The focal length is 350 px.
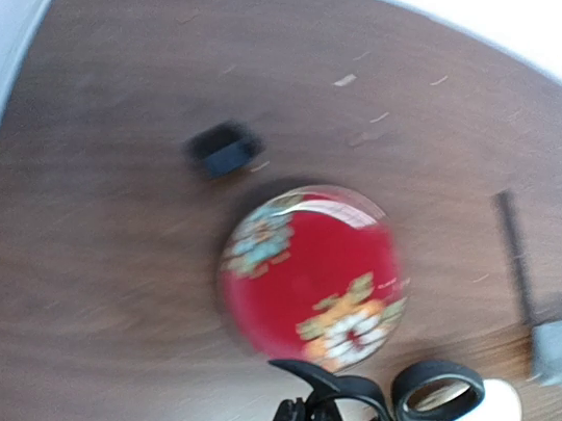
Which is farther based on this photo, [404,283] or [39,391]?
[404,283]

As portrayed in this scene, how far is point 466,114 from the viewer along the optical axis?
1.291 ft

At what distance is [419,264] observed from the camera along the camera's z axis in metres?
0.327

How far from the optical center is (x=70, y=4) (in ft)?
1.034

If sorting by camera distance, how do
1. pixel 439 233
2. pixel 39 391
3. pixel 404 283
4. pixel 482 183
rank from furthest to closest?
pixel 482 183
pixel 439 233
pixel 404 283
pixel 39 391

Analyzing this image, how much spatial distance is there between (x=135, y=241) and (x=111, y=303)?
0.180ft

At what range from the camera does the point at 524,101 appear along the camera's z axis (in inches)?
17.24

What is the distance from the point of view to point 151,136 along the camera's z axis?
0.300m

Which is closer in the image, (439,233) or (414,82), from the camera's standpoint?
(439,233)

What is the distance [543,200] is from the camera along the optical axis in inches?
15.64

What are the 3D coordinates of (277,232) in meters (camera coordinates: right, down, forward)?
(-0.003, 0.018, 0.294)

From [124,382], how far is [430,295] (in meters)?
0.295

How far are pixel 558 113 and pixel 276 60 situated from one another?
19.61 inches

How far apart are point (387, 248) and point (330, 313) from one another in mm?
79

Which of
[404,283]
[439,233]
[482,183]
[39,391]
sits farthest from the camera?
[482,183]

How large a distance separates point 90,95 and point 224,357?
273 millimetres

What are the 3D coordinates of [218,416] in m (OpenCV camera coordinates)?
(-0.055, 0.170, 0.253)

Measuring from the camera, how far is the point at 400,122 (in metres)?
0.363

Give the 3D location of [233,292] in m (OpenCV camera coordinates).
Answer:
(-0.037, 0.064, 0.267)

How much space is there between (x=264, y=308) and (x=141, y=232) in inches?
4.77

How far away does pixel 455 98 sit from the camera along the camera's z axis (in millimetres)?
396

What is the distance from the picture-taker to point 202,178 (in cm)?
30.1

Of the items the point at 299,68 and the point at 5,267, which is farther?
the point at 299,68
